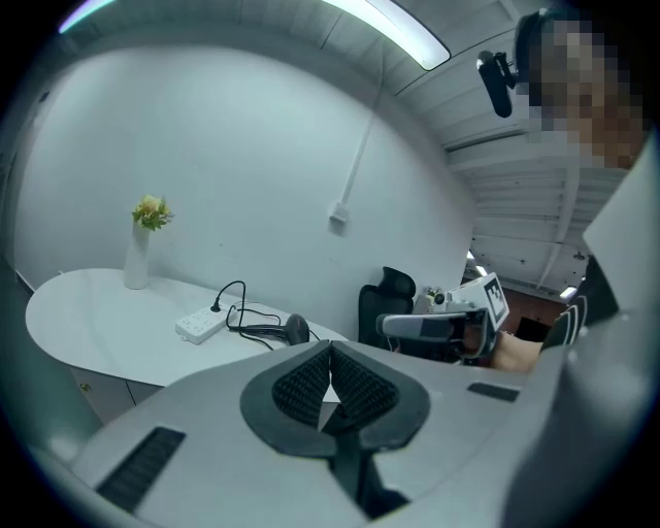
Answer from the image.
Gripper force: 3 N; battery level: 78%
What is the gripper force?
3 N
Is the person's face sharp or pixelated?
Pixelated
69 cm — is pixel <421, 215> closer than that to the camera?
no
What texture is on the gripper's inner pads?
The dark inner pads have a fine, bumpy grid-like texture.
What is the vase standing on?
A white table with a rounded end
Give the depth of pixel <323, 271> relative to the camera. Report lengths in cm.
approx. 87.8 cm
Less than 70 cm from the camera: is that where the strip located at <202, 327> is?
yes
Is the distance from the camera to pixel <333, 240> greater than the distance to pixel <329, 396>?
yes
